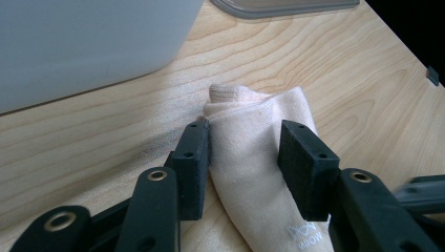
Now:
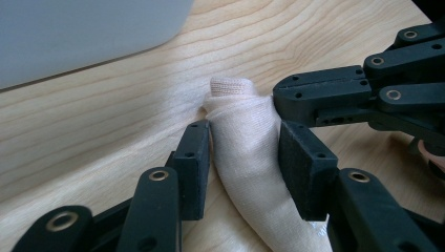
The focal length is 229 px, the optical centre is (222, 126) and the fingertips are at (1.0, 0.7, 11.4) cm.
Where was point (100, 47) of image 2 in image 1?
[93, 75]
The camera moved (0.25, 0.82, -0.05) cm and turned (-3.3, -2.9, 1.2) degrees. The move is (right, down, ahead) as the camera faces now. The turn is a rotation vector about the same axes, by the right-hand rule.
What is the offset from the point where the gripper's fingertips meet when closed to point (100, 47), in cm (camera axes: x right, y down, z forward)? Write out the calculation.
Same point in image 1: (93, 75)
Lens distortion: small
Corrected for the turn = (93, 75) rotated by (3.3, 2.9, -1.2) degrees = (105, 65)
Disparity in y = 65 - 47 = 18 px
Pixels from centre = 65 - 126 = -61 px
Depth = (focal length · move down - pixels from centre · move ahead) / disparity = (229 · 0.82 - (-61) · (-0.05)) / 18 = (187.78 - 3.05) / 18 = 184.73 / 18 = 10.3 cm
Right of the camera = (x - centre x) · depth / focal length = (100 - 222) · 10.3 / 229 = -5.5 cm
Down from the camera = (y - centre y) · depth / focal length = (47 - 126) · 10.3 / 229 = -3.6 cm
Offset = (right, down, depth) - fingertips = (-5.5, -3.6, 10.3) - (1.0, 0.7, 11.4) = (-6.5, -4.3, -1.1) cm
Between the fingers? no
